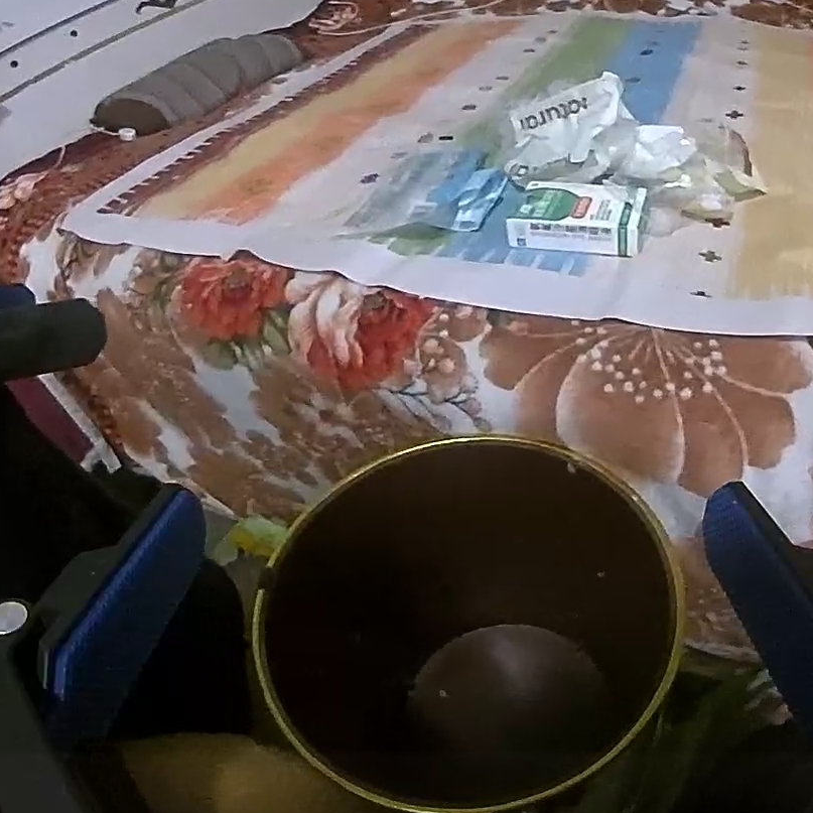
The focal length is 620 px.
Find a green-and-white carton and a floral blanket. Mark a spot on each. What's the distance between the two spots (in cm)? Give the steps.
Green-and-white carton: at (577, 222), depth: about 44.3 cm
Floral blanket: at (762, 408), depth: about 32.4 cm
Difference across the image: about 15.1 cm
Depth difference = 44.3 - 32.4 = 11.9 cm
Total distance = sqrt(difference across the image^2 + depth difference^2) = sqrt(15.1^2 + 11.9^2) = 19.2 cm
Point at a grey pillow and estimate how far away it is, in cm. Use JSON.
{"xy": [202, 91], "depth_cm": 100.4}
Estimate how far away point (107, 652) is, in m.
0.069
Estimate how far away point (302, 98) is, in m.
0.924
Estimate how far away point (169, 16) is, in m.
1.171
